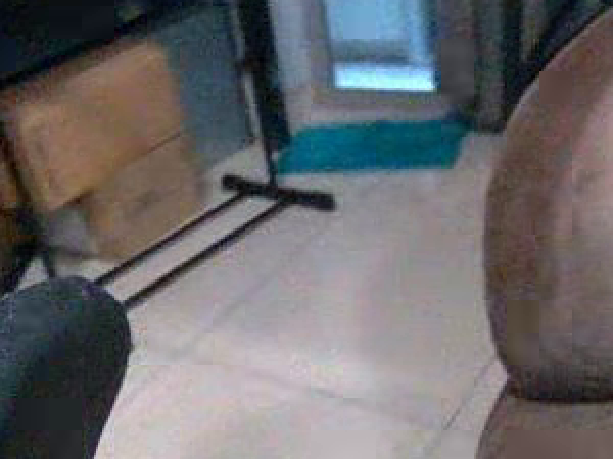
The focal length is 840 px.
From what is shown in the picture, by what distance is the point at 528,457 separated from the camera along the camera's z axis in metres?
0.714

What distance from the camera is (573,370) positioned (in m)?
0.731

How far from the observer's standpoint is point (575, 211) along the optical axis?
0.704 m

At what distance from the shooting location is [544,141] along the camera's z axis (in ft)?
2.386

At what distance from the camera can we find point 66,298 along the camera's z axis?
0.090m

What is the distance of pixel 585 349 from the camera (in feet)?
2.369

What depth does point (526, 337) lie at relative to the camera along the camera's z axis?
2.387 ft

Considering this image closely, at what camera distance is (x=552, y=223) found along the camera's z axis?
70.5cm

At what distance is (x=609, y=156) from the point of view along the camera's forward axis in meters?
0.715
